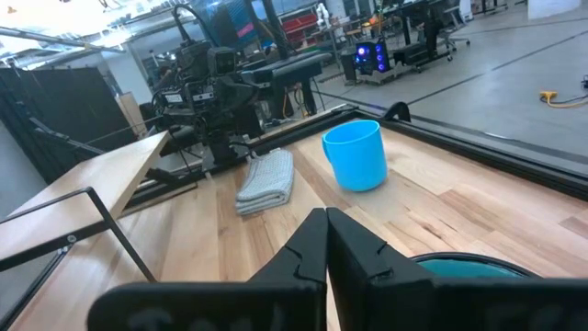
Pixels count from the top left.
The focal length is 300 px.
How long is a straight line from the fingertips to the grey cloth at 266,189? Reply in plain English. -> The gap from the gripper tips to the grey cloth at 266,189 is around 40 cm.
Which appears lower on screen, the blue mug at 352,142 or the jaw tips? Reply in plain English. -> The jaw tips are lower in the image.
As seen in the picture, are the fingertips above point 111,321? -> Yes.
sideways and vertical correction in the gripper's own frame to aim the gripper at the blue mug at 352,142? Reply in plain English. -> To center the blue mug at 352,142 on the tool axis, the gripper moves 7 cm right and 6 cm down.
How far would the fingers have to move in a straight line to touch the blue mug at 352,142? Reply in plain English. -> Distance from the claw tips to the blue mug at 352,142 is estimated at 32 cm.
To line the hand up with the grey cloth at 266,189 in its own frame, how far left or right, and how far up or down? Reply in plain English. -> The in-plane displacement from the gripper axis to the grey cloth at 266,189 amounts to 6 cm left and 16 cm down.
